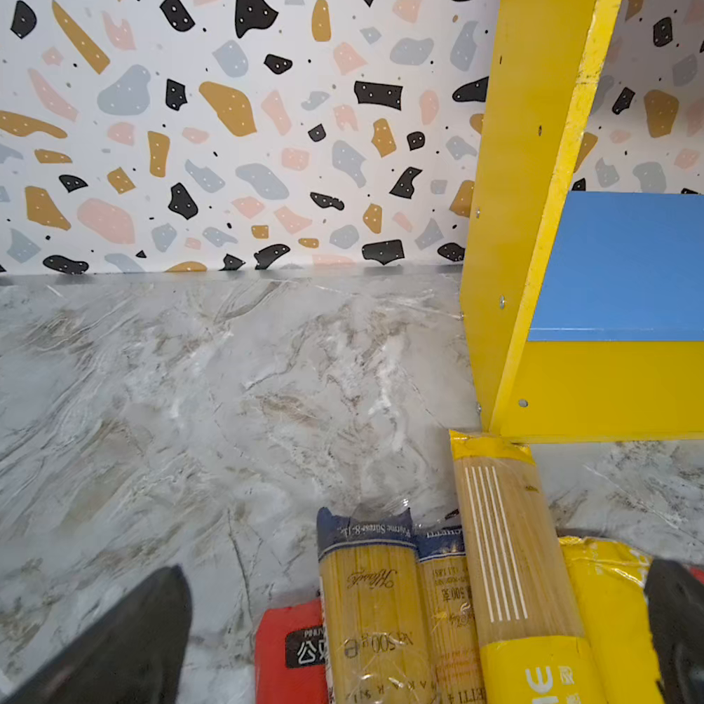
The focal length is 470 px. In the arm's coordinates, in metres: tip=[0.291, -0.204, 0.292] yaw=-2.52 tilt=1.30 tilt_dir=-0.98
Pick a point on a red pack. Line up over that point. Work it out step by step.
Red pack: pixel (292, 642)
Going straight down, the gripper lands: below the picture
Error right in the picture ≈ -0.061 m
Error up in the picture ≈ 0.064 m
Picture right, in the arm's axes = (cos(yaw), sin(yaw)) = (cos(-2.52), sin(-2.52)) = (-0.813, -0.582)
Picture up, in the arm's axes = (-sin(yaw), cos(yaw)) = (0.582, -0.813)
Move = error right * picture right + error up * picture up = -0.061 * (-0.813, -0.582) + 0.064 * (0.582, -0.813) = (0.087, -0.017) m
Target = tip + move = (0.291, -0.204) + (0.087, -0.017) = (0.378, -0.221) m
Distance to move = sqrt(0.087^2 + (-0.017)^2) = 0.089 m
Lined up to begin with (within 0.02 m)? 0.089 >= 0.02, so no
